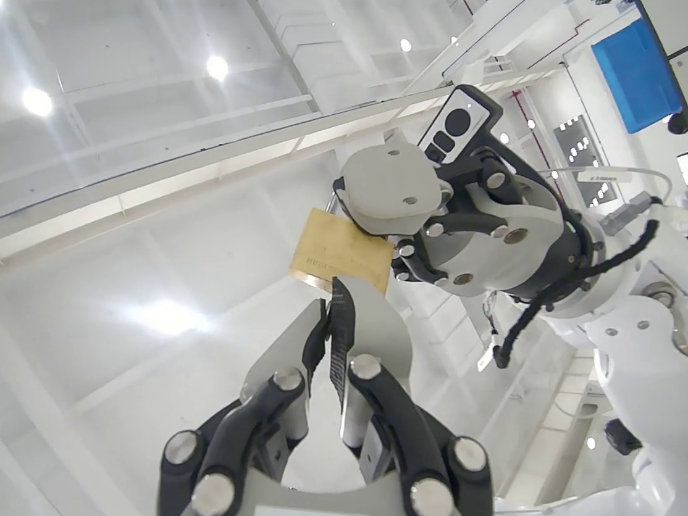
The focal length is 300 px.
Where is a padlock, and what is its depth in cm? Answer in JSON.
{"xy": [333, 247], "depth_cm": 14.5}
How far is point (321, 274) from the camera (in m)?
0.140
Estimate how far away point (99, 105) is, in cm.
224.5
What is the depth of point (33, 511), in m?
1.623
